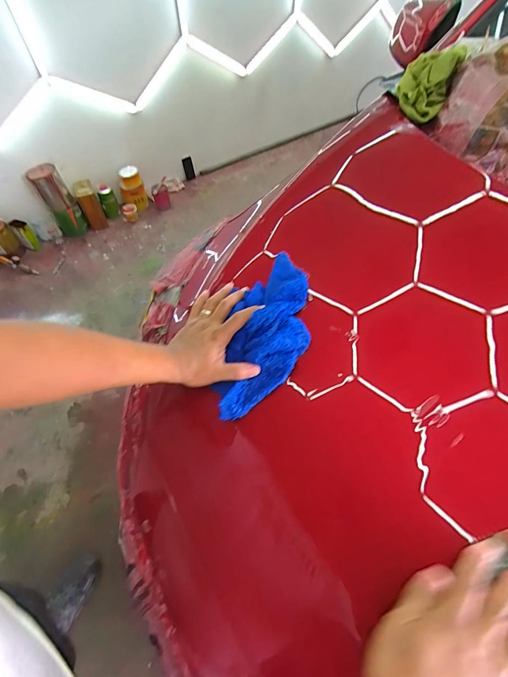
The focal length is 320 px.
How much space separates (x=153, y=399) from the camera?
0.568 m

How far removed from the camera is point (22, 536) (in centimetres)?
112.4

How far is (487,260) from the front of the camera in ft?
4.763

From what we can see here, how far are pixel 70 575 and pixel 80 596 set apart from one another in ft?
0.243

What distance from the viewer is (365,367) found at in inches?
62.87

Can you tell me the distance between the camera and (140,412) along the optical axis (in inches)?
22.34

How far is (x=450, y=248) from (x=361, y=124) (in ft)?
2.906

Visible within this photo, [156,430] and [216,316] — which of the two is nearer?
[216,316]

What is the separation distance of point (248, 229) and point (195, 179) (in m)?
2.272

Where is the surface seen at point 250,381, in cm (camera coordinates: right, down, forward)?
(-0.8, 6.2, 46.4)

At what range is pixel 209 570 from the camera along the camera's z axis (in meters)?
0.562

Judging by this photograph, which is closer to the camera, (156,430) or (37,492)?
(156,430)

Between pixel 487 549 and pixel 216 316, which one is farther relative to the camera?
pixel 216 316

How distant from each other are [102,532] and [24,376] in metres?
1.106

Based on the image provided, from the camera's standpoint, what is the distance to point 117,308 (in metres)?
1.828

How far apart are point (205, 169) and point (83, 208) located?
39.50 inches

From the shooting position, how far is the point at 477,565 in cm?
32.8

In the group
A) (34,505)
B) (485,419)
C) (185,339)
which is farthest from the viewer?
(485,419)

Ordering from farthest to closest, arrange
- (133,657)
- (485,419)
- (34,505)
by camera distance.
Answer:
(485,419) > (34,505) > (133,657)

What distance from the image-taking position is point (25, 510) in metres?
1.191

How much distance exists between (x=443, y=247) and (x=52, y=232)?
247.7 cm

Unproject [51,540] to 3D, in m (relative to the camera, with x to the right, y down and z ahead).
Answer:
(-0.737, 0.731, 1.114)

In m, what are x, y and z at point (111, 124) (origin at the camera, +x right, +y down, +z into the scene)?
(-0.930, -1.384, 1.983)
